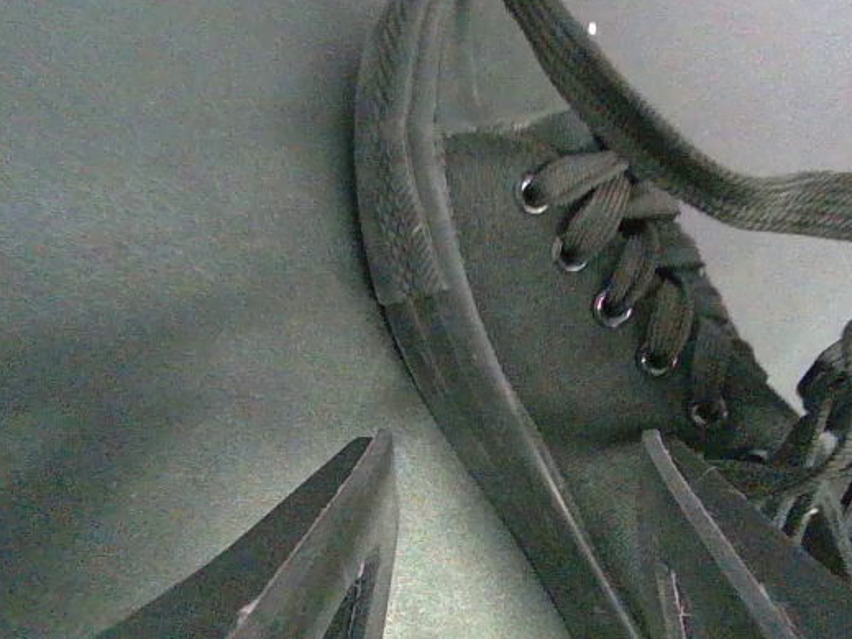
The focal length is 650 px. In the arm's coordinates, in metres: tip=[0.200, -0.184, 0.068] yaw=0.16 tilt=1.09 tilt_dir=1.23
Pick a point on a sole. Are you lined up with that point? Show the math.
Sole: at (460, 360)
Where the gripper would land if lowered straight down: (323, 494)
Error right in the image ≈ 0.018 m
Error up in the image ≈ 0.029 m
Image right, in the arm's axes = (cos(yaw), sin(yaw)) = (cos(0.16), sin(0.16)) = (0.987, 0.159)
Image up, in the arm's axes = (-sin(yaw), cos(yaw)) = (-0.159, 0.987)
Move = error right × image right + error up × image up = 0.018 × (0.987, 0.159) + 0.029 × (-0.159, 0.987) = (0.013, 0.031) m
New position = tip + move = (0.200, -0.184) + (0.013, 0.031) = (0.213, -0.153) m
Length of the move = √(0.013² + 0.031²) = 0.034 m
Lined up (within 0.02 m)? 0.034 ≥ 0.02, so no
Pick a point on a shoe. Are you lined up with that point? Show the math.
Shoe: at (527, 327)
Where the gripper would land if lowered straight down: (323, 494)
Error right in the image ≈ 0.029 m
Error up in the image ≈ 0.036 m
Image right, in the arm's axes = (cos(yaw), sin(yaw)) = (cos(0.16), sin(0.16)) = (0.987, 0.159)
Image up, in the arm's axes = (-sin(yaw), cos(yaw)) = (-0.159, 0.987)
Move = error right × image right + error up × image up = 0.029 × (0.987, 0.159) + 0.036 × (-0.159, 0.987) = (0.023, 0.040) m
New position = tip + move = (0.200, -0.184) + (0.023, 0.040) = (0.223, -0.144) m
Length of the move = √(0.023² + 0.040²) = 0.046 m
Lined up (within 0.02 m)? 0.046 ≥ 0.02, so no
